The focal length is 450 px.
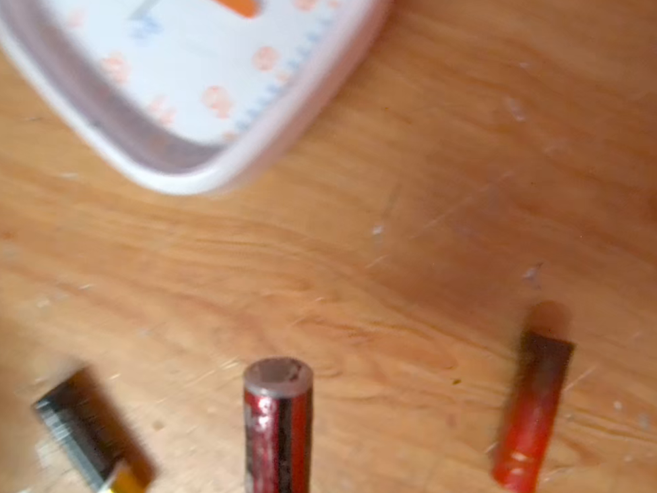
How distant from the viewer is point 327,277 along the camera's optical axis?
15.4 centimetres

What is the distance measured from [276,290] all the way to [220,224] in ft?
0.09

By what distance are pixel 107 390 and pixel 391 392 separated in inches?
4.03

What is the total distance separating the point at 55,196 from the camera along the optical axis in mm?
151

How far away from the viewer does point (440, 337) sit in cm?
15.6

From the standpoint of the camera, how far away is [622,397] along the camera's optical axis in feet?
0.52

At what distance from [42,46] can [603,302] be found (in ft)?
0.59

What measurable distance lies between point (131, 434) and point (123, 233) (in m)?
0.07

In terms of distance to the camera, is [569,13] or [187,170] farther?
[569,13]

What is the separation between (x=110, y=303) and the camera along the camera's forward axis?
0.505ft

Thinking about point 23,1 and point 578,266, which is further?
point 578,266

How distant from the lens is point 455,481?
15.9cm

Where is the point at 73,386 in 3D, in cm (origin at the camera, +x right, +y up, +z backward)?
(-9.4, -4.8, -15.5)

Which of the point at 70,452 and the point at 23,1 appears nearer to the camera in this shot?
the point at 23,1

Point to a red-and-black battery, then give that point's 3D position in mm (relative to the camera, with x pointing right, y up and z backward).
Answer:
(275, 446), at (-9, -32, -74)

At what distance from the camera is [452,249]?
0.505ft

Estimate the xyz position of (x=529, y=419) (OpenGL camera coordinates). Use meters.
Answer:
(0.062, -0.051, -0.146)

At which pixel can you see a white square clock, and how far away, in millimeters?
(186, 25), 118 millimeters

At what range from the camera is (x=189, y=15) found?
0.12m
